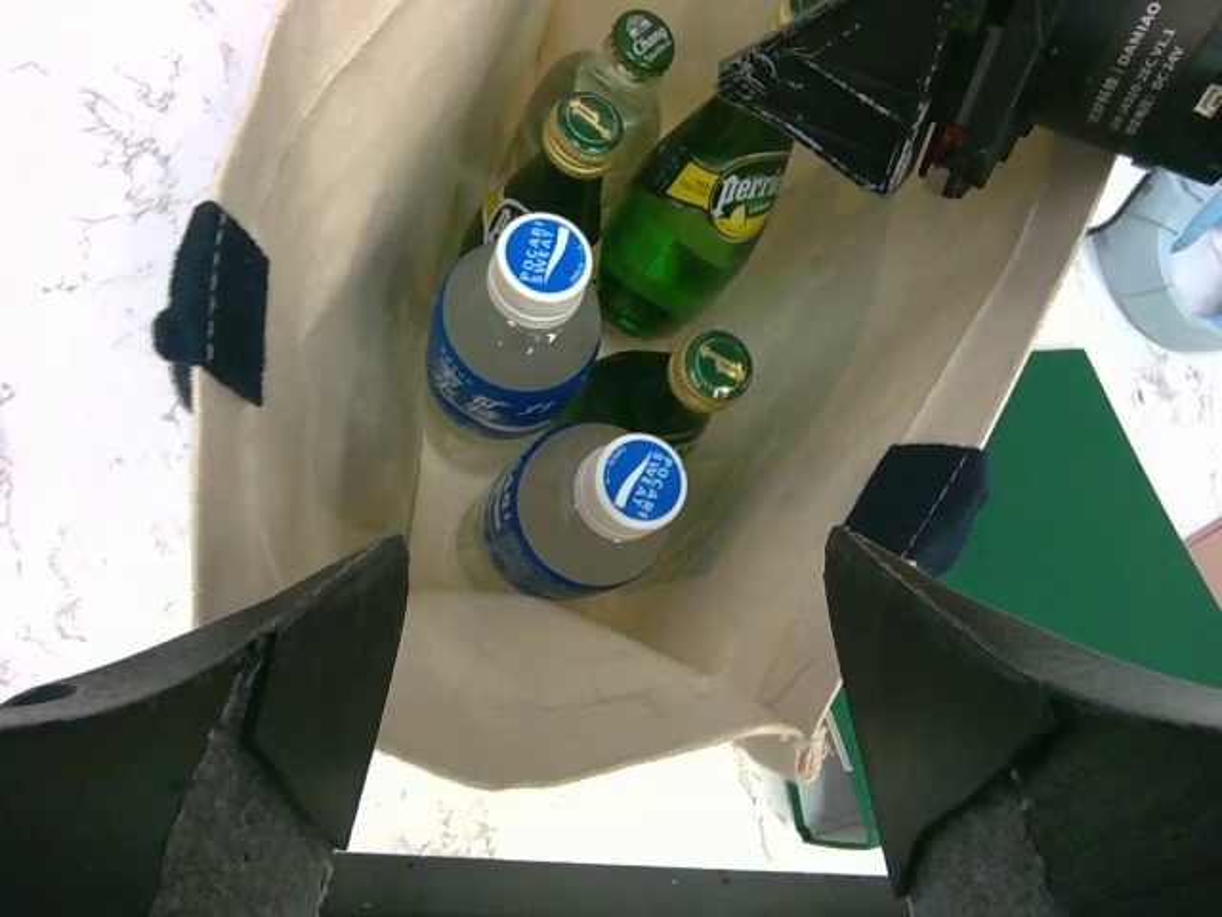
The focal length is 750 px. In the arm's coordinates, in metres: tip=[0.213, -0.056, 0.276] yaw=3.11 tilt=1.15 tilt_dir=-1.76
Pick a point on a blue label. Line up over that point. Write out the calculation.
Blue label: pixel (545, 253)
Where the gripper would land: (457, 612)
Offset right in the picture ≈ -0.002 m
Offset up in the picture ≈ 0.098 m
Picture right, in the arm's axes = (cos(yaw), sin(yaw)) = (cos(3.11), sin(3.11)) = (-1.000, 0.032)
Picture up, in the arm's axes = (-sin(yaw), cos(yaw)) = (-0.032, -1.000)
Move = offset right × picture right + offset up × picture up = -0.002 × (-1.000, 0.032) + 0.098 × (-0.032, -1.000) = (-0.001, -0.098) m
Target = tip + move = (0.213, -0.056) + (-0.001, -0.098) = (0.212, -0.154) m
Length of the move = √((-0.001)² + (-0.098)²) = 0.098 m
Lined up before the move (within 0.02 m)? 0.098 ≥ 0.02, so no
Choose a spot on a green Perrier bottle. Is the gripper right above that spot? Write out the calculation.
Green Perrier bottle: pixel (669, 396)
Where the gripper would land: (457, 612)
Offset right in the picture ≈ 0.062 m
Offset up in the picture ≈ 0.077 m
Picture right, in the arm's axes = (cos(yaw), sin(yaw)) = (cos(3.11), sin(3.11)) = (-1.000, 0.032)
Picture up, in the arm's axes = (-sin(yaw), cos(yaw)) = (-0.032, -1.000)
Move = offset right × picture right + offset up × picture up = 0.062 × (-1.000, 0.032) + 0.077 × (-0.032, -1.000) = (-0.064, -0.075) m
Target = tip + move = (0.213, -0.056) + (-0.064, -0.075) = (0.149, -0.131) m
Length of the move = √((-0.064)² + (-0.075)²) = 0.099 m
Lined up (within 0.02 m)? 0.099 ≥ 0.02, so no
